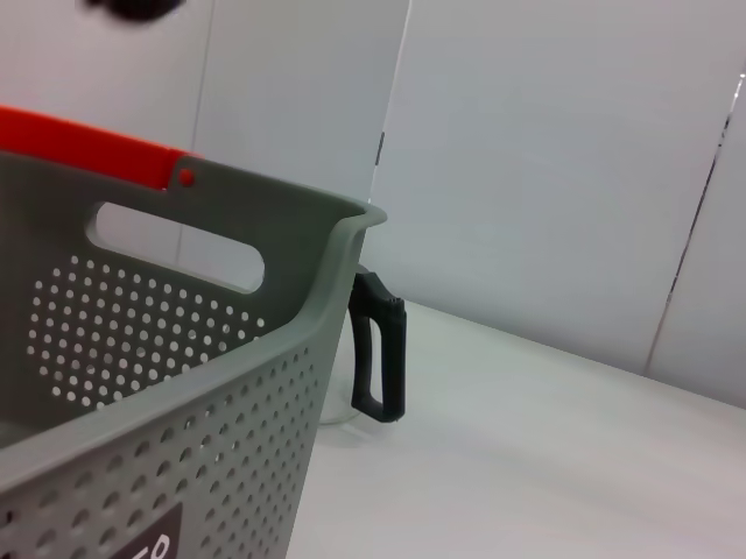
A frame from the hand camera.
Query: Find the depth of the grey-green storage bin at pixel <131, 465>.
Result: about 0.181 m
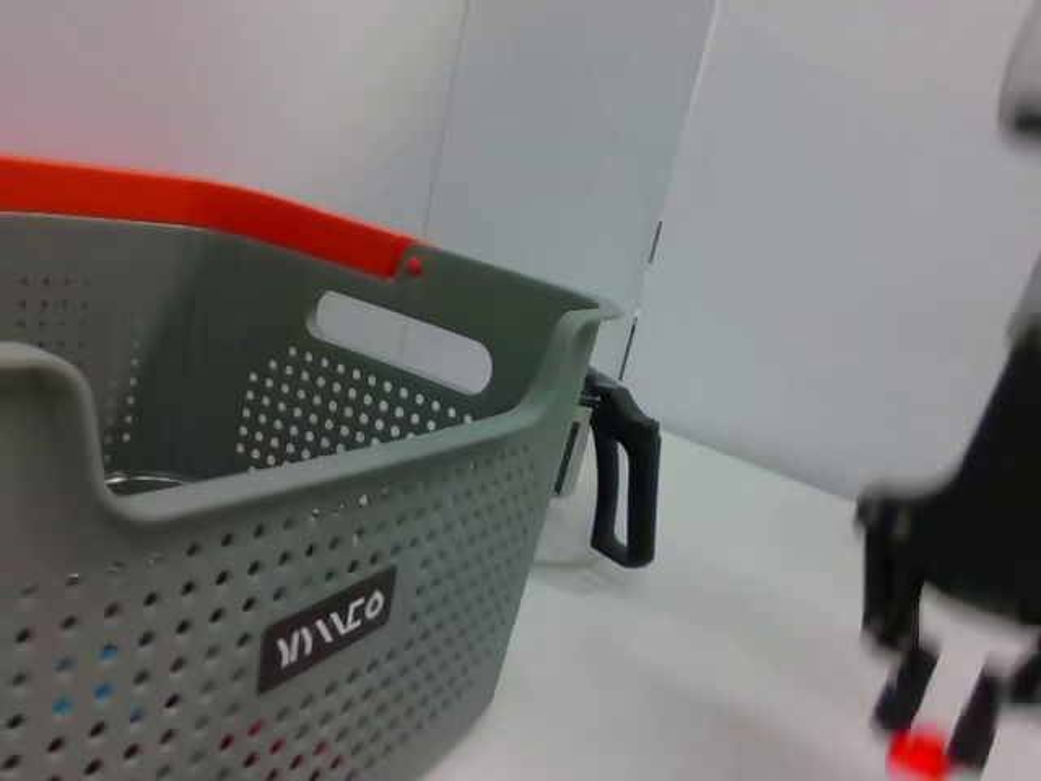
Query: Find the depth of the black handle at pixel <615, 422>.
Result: about 0.597 m
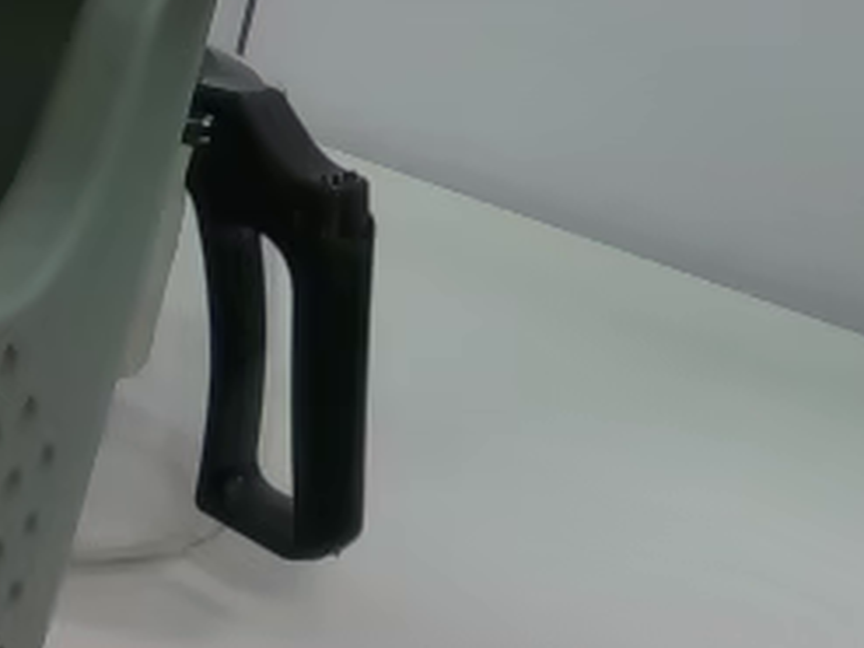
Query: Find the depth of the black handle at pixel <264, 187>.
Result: about 0.485 m
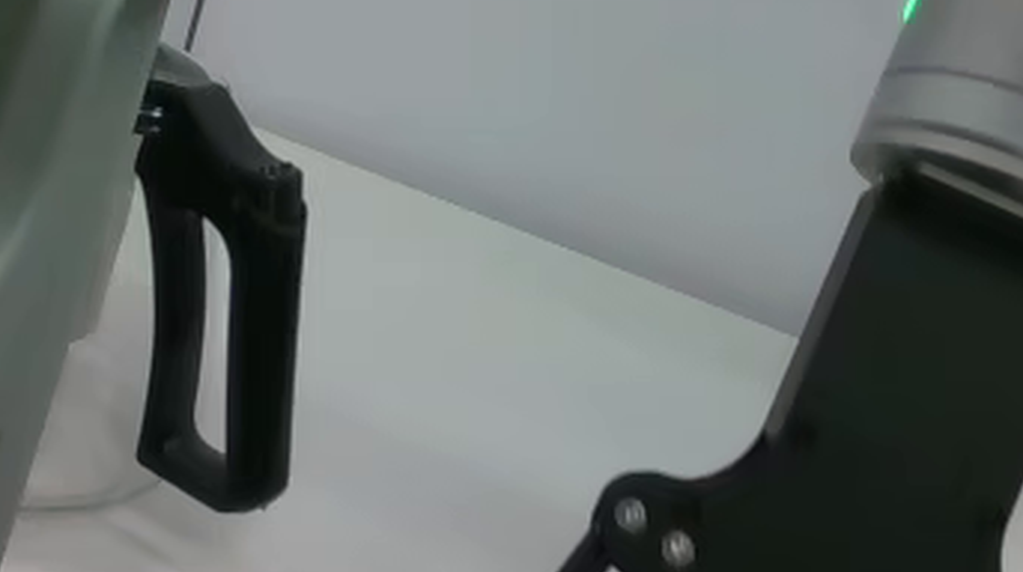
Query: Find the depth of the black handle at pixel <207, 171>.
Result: about 0.454 m
